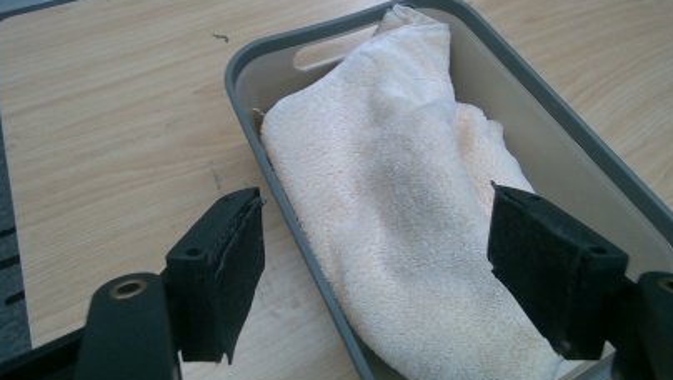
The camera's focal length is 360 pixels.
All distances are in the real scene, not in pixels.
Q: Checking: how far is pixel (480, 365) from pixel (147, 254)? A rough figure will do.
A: 0.24 m
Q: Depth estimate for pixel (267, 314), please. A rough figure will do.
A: 0.25 m
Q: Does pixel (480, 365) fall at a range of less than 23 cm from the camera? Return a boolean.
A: true
